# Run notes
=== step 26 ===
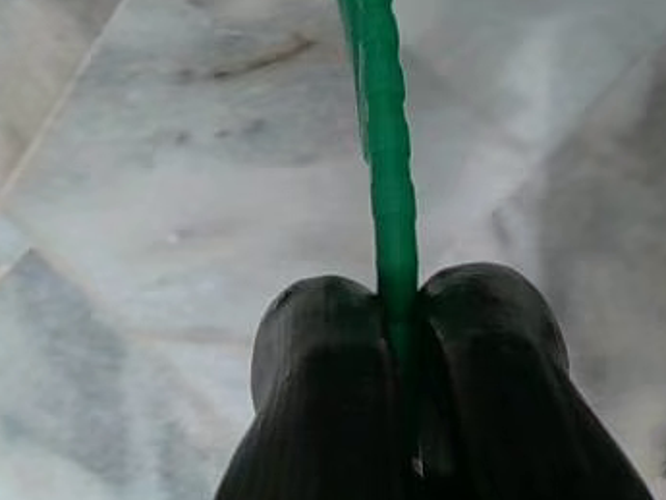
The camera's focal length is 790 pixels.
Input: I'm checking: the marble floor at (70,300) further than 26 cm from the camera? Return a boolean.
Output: true
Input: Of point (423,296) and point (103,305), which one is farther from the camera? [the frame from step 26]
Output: point (103,305)
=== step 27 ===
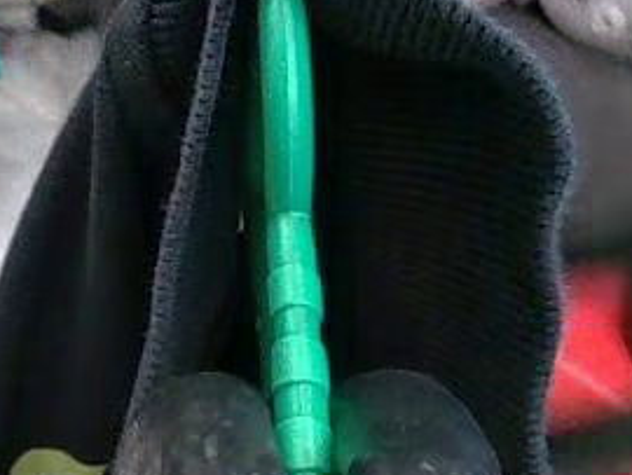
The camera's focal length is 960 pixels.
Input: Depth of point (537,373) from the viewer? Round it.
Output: 10 cm
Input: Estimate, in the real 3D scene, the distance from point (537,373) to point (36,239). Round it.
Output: 8 cm
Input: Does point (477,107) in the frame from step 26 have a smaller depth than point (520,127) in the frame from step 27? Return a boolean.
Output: false
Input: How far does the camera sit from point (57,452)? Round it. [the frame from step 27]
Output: 15 cm
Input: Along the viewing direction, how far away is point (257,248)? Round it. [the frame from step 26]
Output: 60 cm
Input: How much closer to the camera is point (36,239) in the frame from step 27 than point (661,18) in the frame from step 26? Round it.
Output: 45 cm
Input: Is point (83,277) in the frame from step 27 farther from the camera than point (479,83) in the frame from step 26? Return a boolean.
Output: false
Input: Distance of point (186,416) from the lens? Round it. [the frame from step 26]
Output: 60 cm
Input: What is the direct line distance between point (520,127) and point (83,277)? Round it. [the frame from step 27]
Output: 7 cm
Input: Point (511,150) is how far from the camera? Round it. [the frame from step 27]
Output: 10 cm
